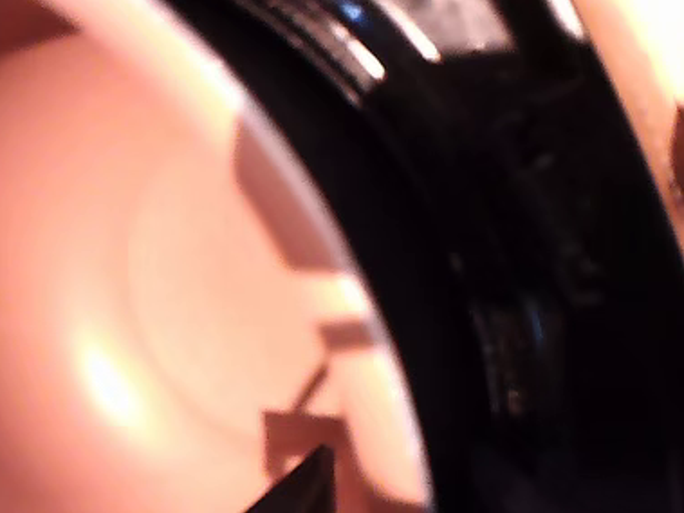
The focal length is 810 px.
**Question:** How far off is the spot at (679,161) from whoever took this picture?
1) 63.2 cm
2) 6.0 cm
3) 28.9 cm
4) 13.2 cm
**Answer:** 3)

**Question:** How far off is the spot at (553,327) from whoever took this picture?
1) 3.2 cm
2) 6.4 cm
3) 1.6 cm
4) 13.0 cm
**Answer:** 4)

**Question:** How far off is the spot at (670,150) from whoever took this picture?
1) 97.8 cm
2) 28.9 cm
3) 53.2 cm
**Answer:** 2)

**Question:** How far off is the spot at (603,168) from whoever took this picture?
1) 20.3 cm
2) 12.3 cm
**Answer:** 2)

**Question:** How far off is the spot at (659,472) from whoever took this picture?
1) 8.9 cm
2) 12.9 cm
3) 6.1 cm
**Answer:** 2)

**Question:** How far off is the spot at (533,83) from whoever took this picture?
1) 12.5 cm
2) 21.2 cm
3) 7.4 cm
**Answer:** 1)

